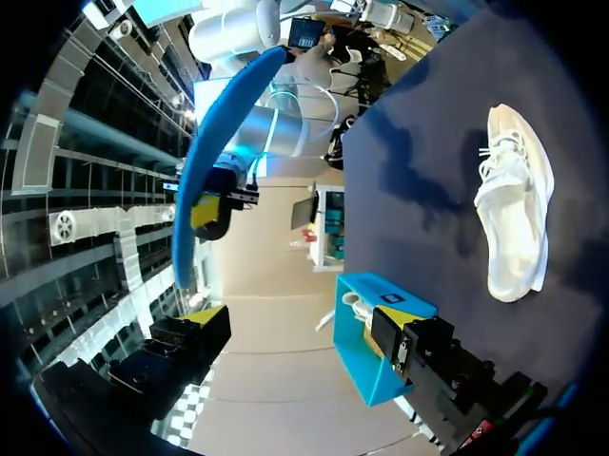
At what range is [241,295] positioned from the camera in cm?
269.9

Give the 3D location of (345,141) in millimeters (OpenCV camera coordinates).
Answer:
(220, -465, 928)

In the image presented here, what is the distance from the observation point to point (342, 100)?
1858 mm

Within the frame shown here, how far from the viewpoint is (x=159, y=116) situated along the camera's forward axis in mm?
4194

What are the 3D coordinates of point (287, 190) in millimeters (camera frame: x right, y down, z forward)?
(-168, -490, 2286)

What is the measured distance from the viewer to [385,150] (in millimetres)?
584

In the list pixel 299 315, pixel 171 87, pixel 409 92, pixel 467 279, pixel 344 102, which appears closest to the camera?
pixel 467 279

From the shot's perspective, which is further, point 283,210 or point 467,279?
point 283,210

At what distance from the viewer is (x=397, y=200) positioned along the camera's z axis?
1.800 ft

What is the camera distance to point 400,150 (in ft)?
1.660

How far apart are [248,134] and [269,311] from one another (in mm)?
2572

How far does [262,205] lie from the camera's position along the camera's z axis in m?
2.315

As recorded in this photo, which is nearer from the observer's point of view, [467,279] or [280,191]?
[467,279]

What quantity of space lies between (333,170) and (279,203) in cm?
74.2

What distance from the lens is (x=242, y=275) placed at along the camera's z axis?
8.476 feet

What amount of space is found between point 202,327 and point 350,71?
86.71 inches

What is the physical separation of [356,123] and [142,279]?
225.57 inches

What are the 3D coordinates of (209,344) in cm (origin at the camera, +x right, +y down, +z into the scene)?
(-4.2, 5.0, 7.4)

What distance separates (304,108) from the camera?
6.291 feet

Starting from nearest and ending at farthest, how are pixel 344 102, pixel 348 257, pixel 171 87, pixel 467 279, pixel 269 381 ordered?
pixel 467 279
pixel 348 257
pixel 269 381
pixel 344 102
pixel 171 87

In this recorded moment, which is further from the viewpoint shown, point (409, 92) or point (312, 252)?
point (312, 252)

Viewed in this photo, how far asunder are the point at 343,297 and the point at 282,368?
5.994 ft

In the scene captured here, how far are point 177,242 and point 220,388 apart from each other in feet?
6.971
